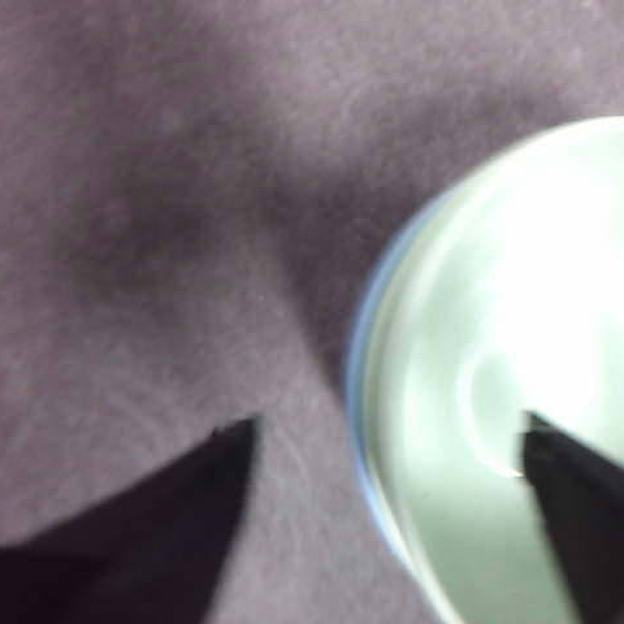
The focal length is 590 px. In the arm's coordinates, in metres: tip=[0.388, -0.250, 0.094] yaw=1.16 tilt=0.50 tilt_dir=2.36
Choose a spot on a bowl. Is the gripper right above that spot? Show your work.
Bowl: pixel (588, 352)
Going straight down, the gripper lands at: (371, 423)
Gap right in the picture ≈ 0.087 m
Gap up in the picture ≈ 0.021 m
Picture right, in the arm's axes = (cos(yaw), sin(yaw)) = (cos(1.16), sin(1.16)) = (0.399, 0.917)
Picture up, in the arm's axes = (-sin(yaw), cos(yaw)) = (-0.917, 0.399)
Move = gap right × picture right + gap up × picture up = 0.087 × (0.399, 0.917) + 0.021 × (-0.917, 0.399) = (0.015, 0.088) m
Target = tip + move = (0.388, -0.250) + (0.015, 0.088) = (0.403, -0.162) m
Distance to move = √(0.015² + 0.088²) = 0.089 m
Lined up (within 0.02 m)? 0.089 ≥ 0.02, so no
